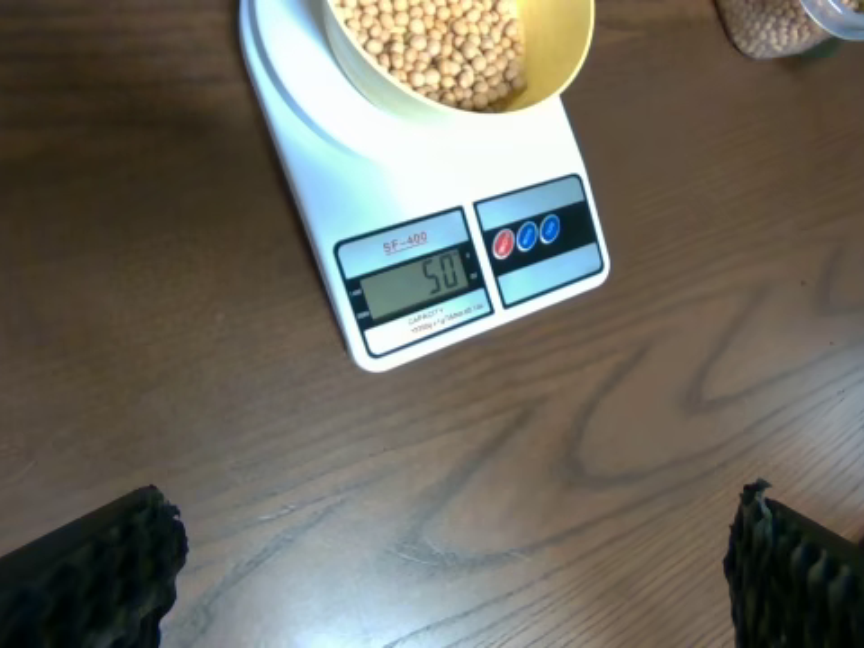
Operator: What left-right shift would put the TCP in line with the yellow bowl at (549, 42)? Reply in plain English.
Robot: Seen from the wrist camera, the yellow bowl at (549, 42) is offset from the fingertips by 41 millimetres right.
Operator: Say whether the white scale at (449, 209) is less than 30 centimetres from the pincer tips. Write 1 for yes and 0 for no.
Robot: 1
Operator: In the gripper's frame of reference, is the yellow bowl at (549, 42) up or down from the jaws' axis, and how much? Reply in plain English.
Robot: The up/down offset of the yellow bowl at (549, 42) from the tool axis, in the end effector's frame, is 70 millimetres up.
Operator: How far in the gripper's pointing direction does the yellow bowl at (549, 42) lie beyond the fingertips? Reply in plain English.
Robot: The along-axis distance from the fingertips to the yellow bowl at (549, 42) works out to 224 millimetres.
